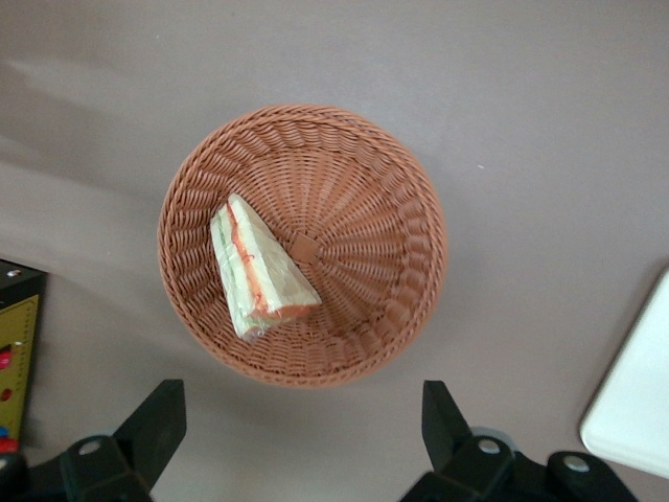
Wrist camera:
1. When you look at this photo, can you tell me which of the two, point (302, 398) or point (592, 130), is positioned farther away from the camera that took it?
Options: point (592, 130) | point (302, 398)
point (302, 398)
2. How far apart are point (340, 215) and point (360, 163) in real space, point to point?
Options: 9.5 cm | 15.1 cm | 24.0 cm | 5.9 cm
5.9 cm
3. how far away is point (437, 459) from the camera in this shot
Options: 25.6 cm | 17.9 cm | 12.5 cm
12.5 cm
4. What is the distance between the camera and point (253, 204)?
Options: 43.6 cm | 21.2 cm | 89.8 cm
43.6 cm
